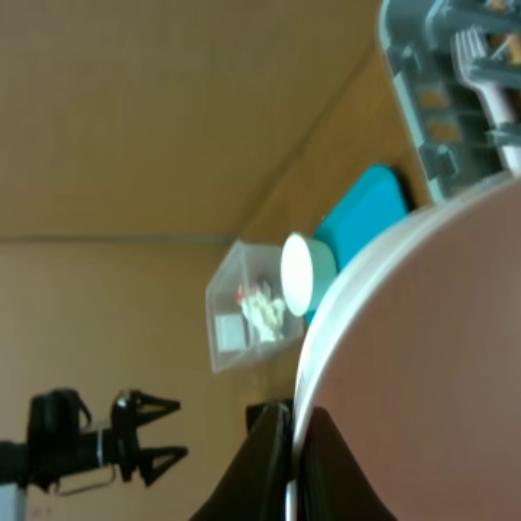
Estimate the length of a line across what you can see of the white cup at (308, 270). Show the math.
Actual size ≈ 9.9 cm
Edges: (308, 239), (308, 310)
Apparent size = 310 - 239 = 71 px
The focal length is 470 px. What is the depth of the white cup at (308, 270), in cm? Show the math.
Distance = focal length * actual size / apparent size = 470 * 9.9 / 71 = 65.5 cm
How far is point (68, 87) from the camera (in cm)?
61.3
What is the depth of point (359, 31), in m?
0.564
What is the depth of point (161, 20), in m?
0.521
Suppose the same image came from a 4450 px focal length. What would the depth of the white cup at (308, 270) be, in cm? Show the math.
Distance = focal length * actual size / apparent size = 4450 * 9.9 / 71 = 620.5 cm
